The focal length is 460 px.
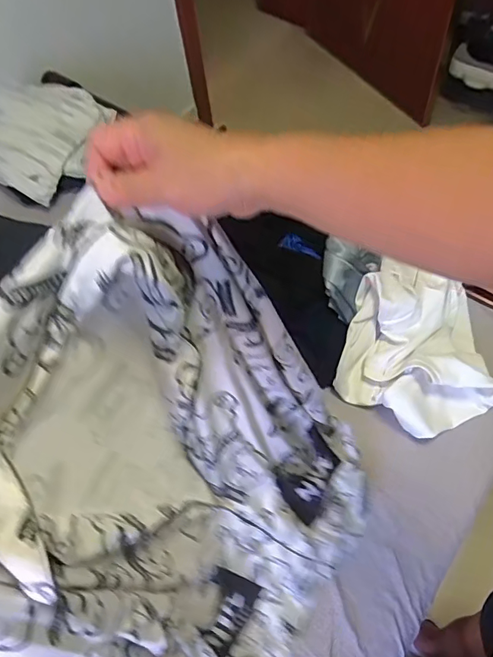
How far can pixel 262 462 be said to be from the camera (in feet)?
1.95

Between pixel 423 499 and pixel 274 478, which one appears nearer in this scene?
pixel 274 478

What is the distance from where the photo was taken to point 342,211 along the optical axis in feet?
1.10

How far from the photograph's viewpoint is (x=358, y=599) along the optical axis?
68.8cm

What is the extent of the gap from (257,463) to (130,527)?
208 mm

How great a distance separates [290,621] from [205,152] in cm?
65.9

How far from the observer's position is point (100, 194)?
0.38 meters

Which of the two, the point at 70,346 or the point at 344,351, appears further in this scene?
the point at 344,351

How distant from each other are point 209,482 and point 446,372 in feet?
1.69

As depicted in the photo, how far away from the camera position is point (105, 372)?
1.371ft

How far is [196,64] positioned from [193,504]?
201.4 centimetres

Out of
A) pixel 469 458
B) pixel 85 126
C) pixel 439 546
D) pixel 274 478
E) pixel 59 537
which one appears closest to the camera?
pixel 59 537

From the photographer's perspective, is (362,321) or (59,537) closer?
(59,537)

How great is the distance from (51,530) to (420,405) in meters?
0.69

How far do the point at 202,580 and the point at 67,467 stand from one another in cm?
27.9

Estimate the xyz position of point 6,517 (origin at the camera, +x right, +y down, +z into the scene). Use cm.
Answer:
(-15.1, 12.3, 29.5)

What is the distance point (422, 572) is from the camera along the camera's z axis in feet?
2.31

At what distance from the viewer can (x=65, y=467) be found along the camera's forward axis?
0.40 metres

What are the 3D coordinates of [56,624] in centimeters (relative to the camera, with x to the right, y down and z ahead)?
(-14.6, 22.6, 32.7)

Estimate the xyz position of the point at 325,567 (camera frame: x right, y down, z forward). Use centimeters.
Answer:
(12.9, 40.0, 68.2)

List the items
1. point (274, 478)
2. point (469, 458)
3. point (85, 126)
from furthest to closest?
point (85, 126)
point (469, 458)
point (274, 478)

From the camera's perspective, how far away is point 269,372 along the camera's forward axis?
0.54 m

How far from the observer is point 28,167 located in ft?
4.23
